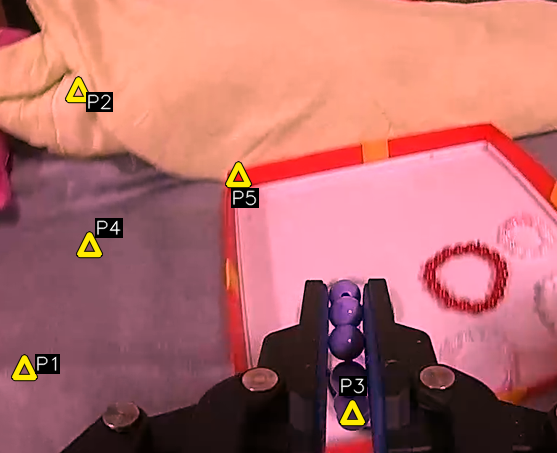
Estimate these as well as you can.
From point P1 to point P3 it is 29.4 centimetres.
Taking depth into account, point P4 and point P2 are 15.5 centimetres apart.
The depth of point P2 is 40.5 centimetres.
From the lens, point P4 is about 41.7 centimetres away.
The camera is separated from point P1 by 30.4 centimetres.
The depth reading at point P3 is 12.5 centimetres.
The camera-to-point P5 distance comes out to 40.6 centimetres.
